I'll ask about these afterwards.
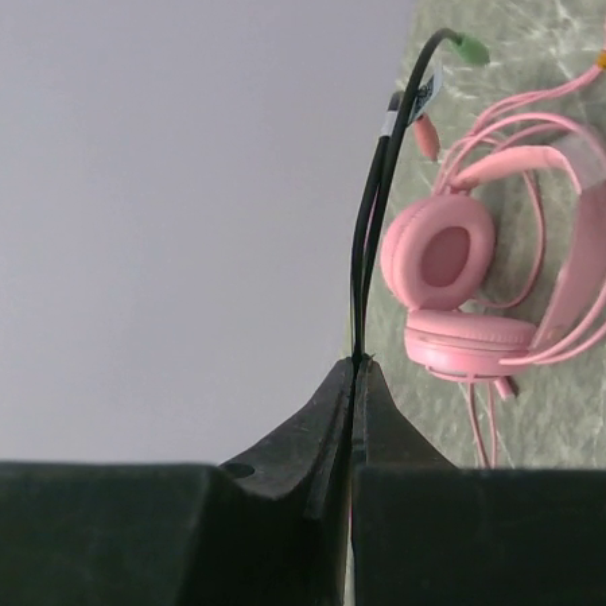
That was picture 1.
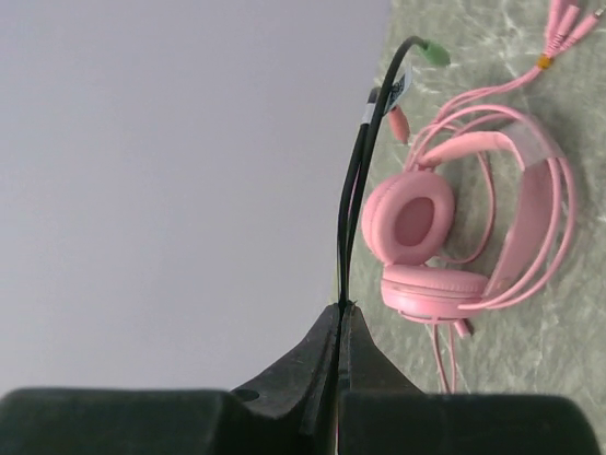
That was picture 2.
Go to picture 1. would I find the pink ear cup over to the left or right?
right
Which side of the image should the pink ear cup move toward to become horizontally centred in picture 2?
left
